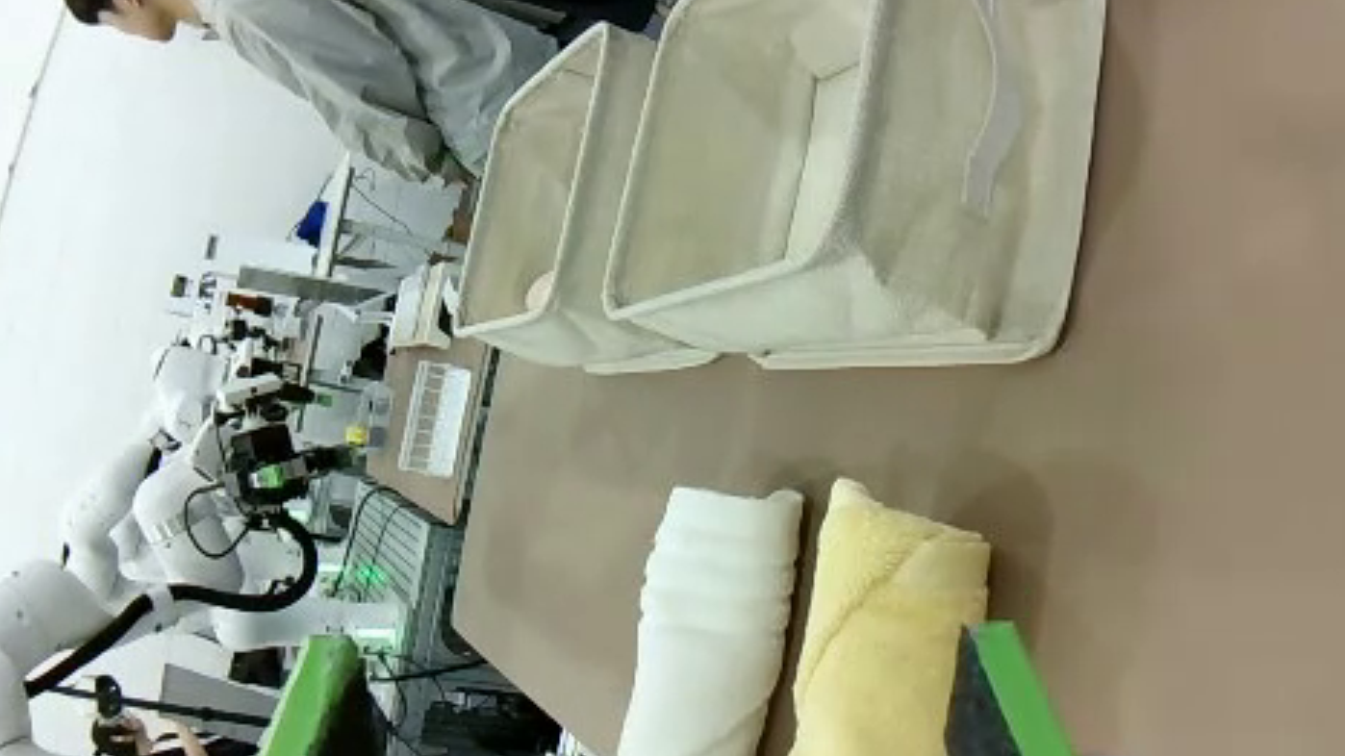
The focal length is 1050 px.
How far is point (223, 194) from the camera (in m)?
4.839
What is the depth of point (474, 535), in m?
1.209
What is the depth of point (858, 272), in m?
0.418
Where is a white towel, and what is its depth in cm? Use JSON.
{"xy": [711, 653], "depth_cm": 56.7}
